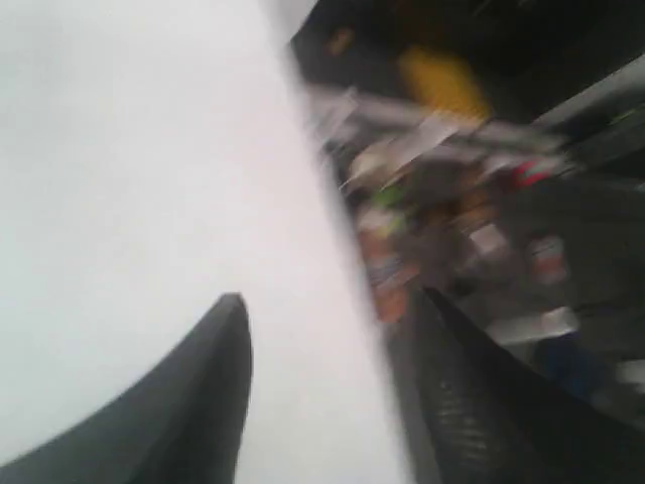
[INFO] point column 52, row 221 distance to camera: 39.0cm
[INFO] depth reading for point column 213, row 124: 53.8cm
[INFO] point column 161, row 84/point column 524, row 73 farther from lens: point column 524, row 73
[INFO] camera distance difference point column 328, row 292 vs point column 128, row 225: 8.4cm
